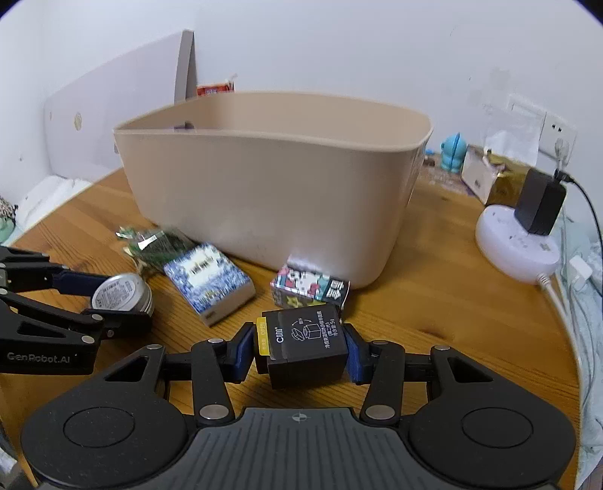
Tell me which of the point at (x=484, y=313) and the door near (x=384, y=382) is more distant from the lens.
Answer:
Not in frame
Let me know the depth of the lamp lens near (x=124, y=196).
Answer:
Can't see any lamp lens
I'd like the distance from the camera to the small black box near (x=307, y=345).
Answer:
Roughly 4.5 in
